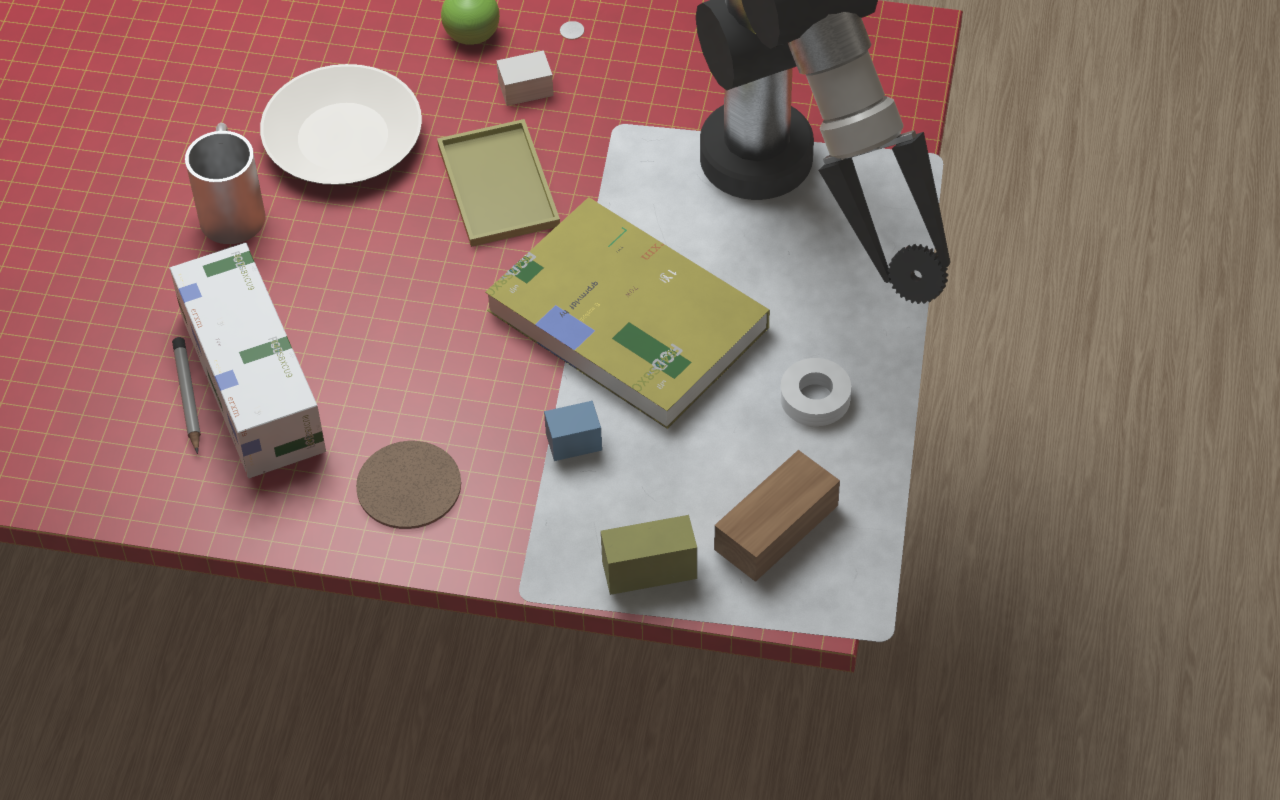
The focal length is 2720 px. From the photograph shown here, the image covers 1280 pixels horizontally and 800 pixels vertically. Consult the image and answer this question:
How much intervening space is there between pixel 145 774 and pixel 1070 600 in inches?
44.19

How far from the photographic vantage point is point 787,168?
267.8cm

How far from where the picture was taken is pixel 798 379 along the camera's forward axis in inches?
100.10

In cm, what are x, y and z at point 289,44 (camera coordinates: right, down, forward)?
(-36.6, -37.1, 284.1)

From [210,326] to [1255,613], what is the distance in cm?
140.8

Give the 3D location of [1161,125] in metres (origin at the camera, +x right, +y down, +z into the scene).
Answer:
(0.719, -0.379, 3.757)

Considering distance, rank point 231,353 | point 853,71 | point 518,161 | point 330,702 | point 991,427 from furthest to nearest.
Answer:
1. point 991,427
2. point 330,702
3. point 518,161
4. point 231,353
5. point 853,71

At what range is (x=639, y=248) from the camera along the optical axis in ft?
8.62

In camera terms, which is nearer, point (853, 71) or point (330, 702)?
point (853, 71)

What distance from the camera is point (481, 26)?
2799 mm

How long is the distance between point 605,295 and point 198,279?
1.259 ft

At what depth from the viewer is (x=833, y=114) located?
2.35m

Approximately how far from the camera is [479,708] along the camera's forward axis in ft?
10.58

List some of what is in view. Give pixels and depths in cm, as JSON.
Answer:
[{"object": "book", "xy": [628, 311], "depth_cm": 258.2}]

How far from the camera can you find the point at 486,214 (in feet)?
8.83

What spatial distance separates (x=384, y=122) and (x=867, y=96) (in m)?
0.62

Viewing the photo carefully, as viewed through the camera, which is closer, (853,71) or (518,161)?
(853,71)

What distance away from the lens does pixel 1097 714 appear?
10.512 ft
